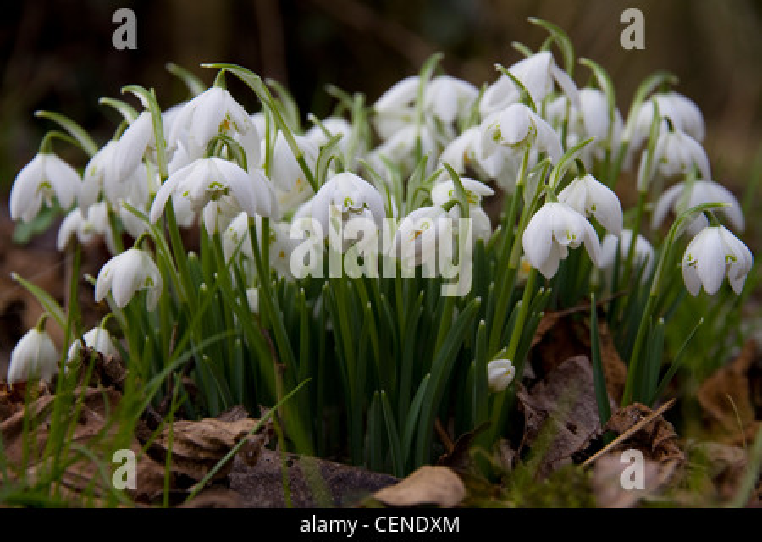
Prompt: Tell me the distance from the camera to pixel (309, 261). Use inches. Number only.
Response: 14.2

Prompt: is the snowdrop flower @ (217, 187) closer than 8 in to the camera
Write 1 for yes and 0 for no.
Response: 0

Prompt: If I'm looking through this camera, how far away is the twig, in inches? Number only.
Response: 13.3

